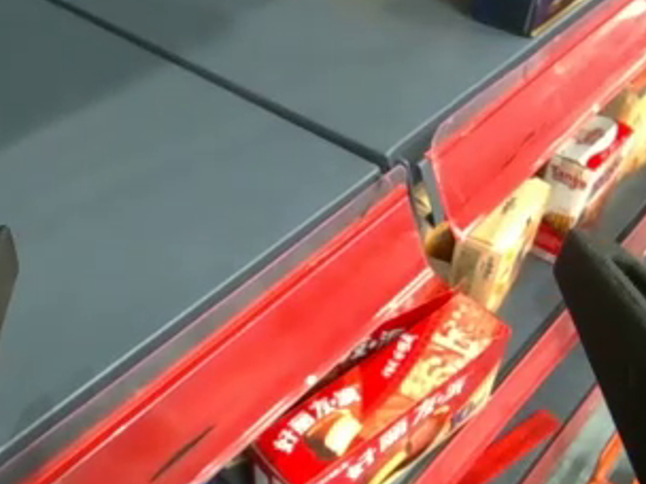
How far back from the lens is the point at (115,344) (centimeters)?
18.3 cm
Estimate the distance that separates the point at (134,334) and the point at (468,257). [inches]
18.3 in
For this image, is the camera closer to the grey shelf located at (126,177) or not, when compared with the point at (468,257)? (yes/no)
yes
